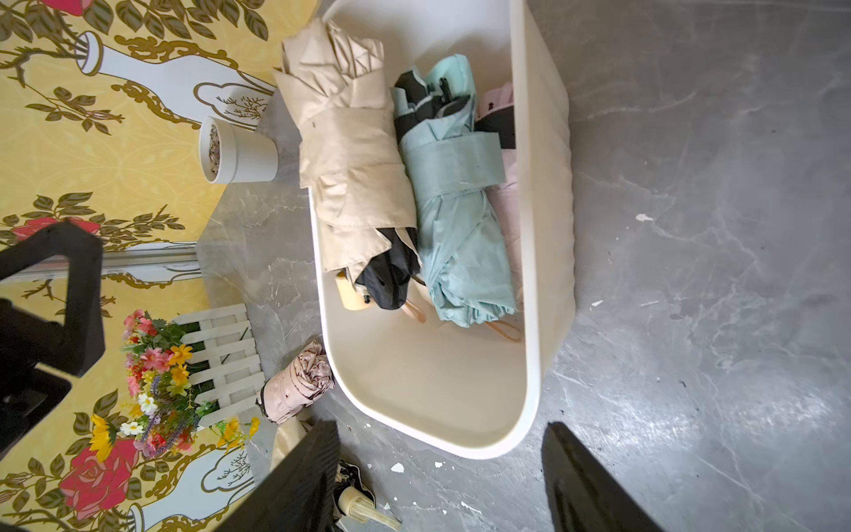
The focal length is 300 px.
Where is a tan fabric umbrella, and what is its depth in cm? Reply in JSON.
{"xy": [332, 84], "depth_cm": 16.9}
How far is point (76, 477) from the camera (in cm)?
60.4
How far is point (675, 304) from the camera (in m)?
0.211
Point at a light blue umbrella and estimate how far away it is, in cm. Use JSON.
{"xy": [453, 158], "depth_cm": 18.7}
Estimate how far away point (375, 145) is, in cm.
17.8
